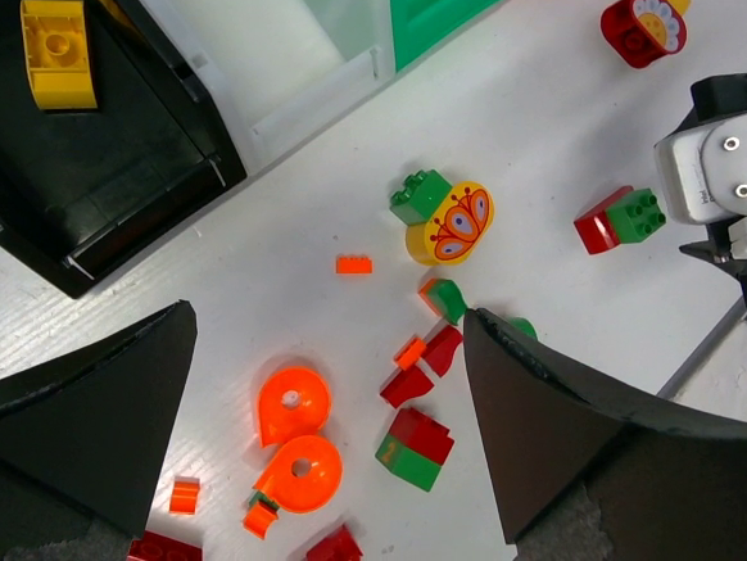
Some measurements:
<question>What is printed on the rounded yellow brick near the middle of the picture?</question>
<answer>It has a red and orange butterfly printed on it.</answer>
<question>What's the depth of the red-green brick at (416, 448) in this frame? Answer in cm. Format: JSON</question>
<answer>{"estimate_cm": 33.0}</answer>
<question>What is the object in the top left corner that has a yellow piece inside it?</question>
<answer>A black bin</answer>
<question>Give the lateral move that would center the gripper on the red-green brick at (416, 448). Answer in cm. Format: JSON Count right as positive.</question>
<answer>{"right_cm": 5.1}</answer>
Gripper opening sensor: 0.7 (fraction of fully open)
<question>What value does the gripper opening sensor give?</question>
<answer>0.7 of fully open</answer>
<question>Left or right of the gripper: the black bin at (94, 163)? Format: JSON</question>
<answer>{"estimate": "left"}</answer>
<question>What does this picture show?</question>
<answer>A gripper's dark fingers are over a white surface scattered with colourful toy building bricks, with bins at the upper left and part of another device at the right edge.</answer>
